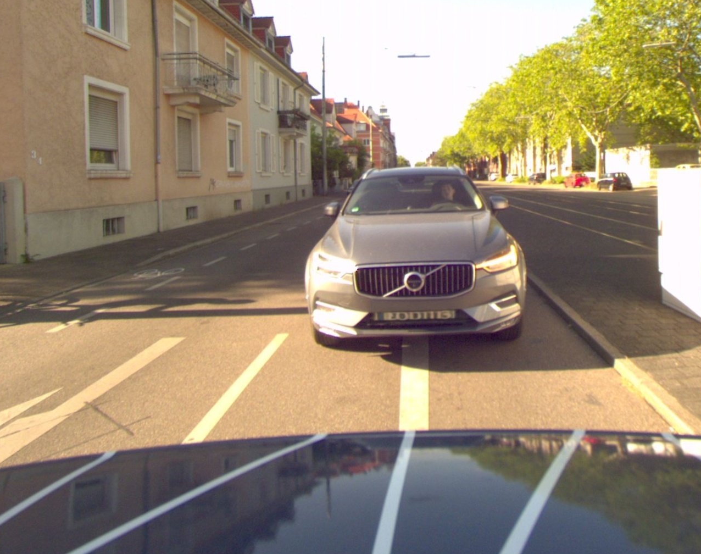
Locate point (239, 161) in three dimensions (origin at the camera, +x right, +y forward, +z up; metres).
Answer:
(-4.58, 21.11, 4.89)

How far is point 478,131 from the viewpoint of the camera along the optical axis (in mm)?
70311

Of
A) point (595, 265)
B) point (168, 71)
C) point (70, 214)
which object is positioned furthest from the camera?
point (168, 71)

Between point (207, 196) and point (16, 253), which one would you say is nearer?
point (16, 253)

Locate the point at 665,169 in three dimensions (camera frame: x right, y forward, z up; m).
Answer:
(24.62, 35.59, 8.12)

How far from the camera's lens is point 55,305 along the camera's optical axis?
314 inches

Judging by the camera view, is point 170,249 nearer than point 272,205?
Yes

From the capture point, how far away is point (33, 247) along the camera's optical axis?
10295 mm

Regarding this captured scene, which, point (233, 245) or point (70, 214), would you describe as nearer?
point (70, 214)

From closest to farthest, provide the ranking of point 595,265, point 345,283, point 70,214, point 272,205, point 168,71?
point 345,283 → point 595,265 → point 70,214 → point 168,71 → point 272,205

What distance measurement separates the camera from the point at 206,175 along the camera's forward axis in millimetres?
17745

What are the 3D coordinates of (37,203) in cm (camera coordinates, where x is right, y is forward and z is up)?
(-595, 1035, 150)

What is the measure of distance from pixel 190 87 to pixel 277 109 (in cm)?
988

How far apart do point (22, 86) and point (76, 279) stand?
378 centimetres

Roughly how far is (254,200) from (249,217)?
85.2 inches

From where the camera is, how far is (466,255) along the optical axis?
4.11 meters

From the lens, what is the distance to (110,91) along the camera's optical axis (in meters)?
12.1

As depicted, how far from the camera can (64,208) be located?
36.3 ft

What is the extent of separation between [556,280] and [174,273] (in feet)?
22.4

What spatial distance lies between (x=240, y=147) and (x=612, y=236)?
15.3 m

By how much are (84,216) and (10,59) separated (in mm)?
3471

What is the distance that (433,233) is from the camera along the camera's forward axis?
16.0 feet

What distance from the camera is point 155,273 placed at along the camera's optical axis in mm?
10092
